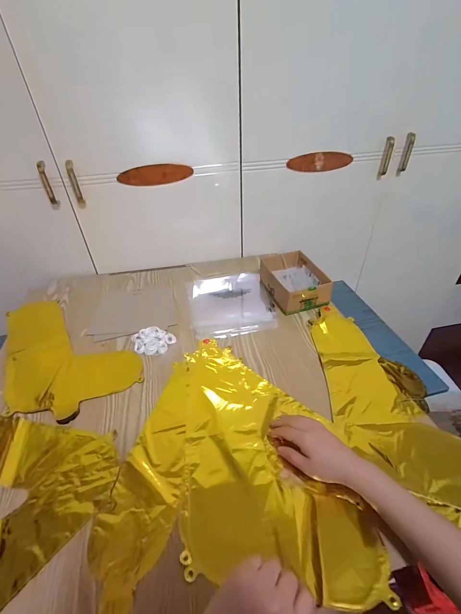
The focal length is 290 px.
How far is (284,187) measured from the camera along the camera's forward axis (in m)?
0.87

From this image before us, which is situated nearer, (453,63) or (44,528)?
(44,528)

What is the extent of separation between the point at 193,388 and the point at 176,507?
7.63 inches

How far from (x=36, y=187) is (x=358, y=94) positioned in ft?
2.72

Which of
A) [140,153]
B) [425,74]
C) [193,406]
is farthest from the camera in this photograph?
[140,153]

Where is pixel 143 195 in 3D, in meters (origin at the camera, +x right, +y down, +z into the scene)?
(-0.241, -0.309, 0.808)

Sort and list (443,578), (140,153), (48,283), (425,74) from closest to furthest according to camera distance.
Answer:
(443,578) < (425,74) < (140,153) < (48,283)

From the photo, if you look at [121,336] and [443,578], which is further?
[121,336]

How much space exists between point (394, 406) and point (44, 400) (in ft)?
2.10

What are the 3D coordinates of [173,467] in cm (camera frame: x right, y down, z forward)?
(-8.8, 24.7, 44.8)

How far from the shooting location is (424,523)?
0.34 m

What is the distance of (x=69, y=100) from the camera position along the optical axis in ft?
2.10

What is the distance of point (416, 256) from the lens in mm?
1266

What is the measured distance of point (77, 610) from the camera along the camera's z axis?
33.2cm

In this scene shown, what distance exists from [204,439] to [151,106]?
0.75 m

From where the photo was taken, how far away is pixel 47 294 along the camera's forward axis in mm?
815

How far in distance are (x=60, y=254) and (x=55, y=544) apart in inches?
27.17

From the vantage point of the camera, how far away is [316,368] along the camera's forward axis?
591mm

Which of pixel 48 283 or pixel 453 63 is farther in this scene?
pixel 48 283

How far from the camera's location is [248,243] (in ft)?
3.14

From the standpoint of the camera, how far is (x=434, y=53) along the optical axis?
557 mm

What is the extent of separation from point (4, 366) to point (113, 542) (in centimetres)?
44.0

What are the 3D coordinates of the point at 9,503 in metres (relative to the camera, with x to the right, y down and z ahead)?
(-0.314, 0.280, 0.415)
